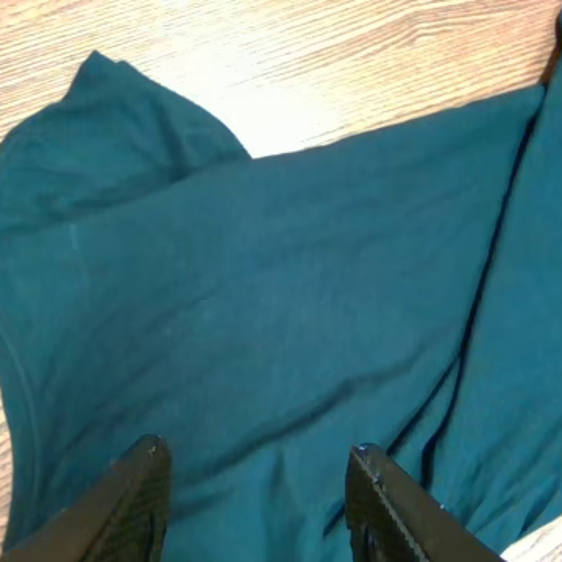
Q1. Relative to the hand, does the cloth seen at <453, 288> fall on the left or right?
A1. Right, that's it.

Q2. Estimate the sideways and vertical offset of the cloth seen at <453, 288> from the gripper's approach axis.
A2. It's 5.4 in to the right and 3.6 in down in the gripper's frame.

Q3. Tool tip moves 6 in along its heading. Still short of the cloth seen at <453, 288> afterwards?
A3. Yes

